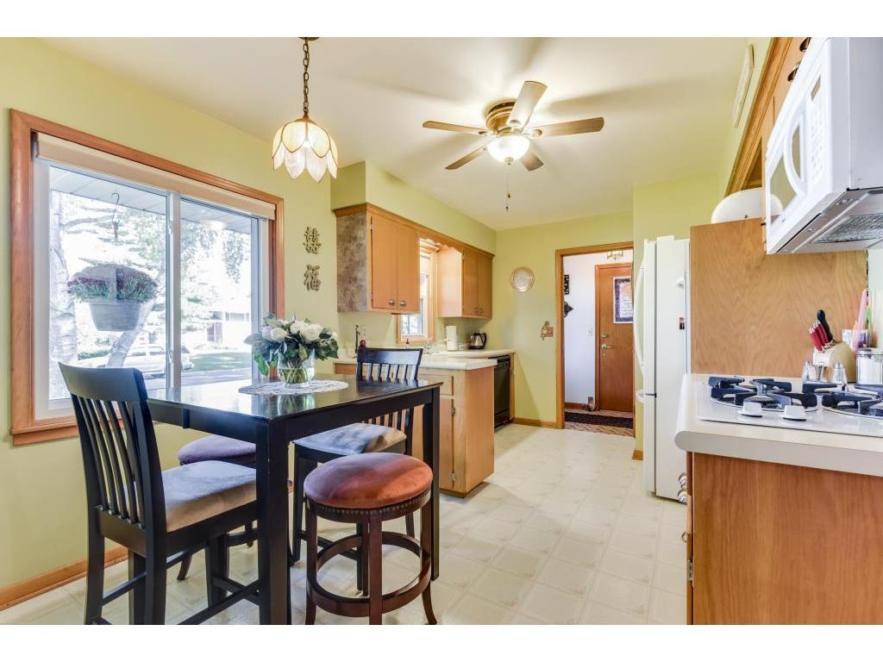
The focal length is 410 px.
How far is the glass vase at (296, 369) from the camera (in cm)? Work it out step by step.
Opposite edges: (276, 370), (314, 369)
Actual size: about 15.8 cm
Size in pixels = sqrt((314 - 276)^2 + (370 - 369)^2) = 38 px
Depth = focal length * actual size / size in pixels = 410 * 15.8 / 38 = 170.5 cm
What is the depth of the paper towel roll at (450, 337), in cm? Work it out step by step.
Opposite edges: (450, 325), (452, 350)
Actual size: about 29.8 cm
Size in pixels = sqrt((452 - 450)^2 + (350 - 325)^2) = 25 px
Depth = focal length * actual size / size in pixels = 410 * 29.8 / 25 = 488.7 cm
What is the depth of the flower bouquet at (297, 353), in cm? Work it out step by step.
Opposite edges: (261, 326), (313, 376)
Actual size: about 28.7 cm
Size in pixels = sqrt((313 - 261)^2 + (376 - 326)^2) = 72 px
Depth = focal length * actual size / size in pixels = 410 * 28.7 / 72 = 163.4 cm
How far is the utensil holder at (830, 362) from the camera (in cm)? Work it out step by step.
Opposite edges: (812, 362), (855, 362)
Actual size: about 16.2 cm
Size in pixels = 855 - 812 = 43 px
Depth = focal length * actual size / size in pixels = 410 * 16.2 / 43 = 154.5 cm
